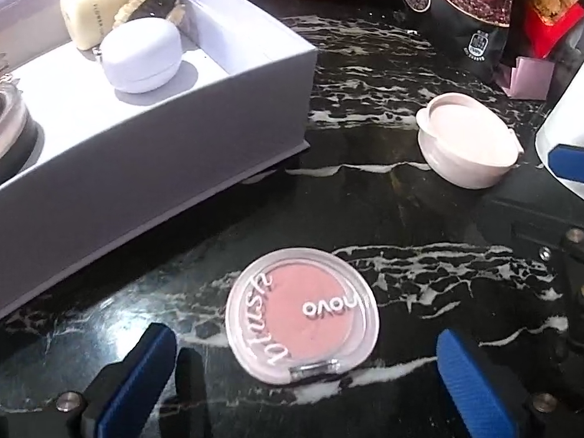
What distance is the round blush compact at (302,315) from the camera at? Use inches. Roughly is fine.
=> 5 in
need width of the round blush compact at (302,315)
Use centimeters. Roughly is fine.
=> 6 cm
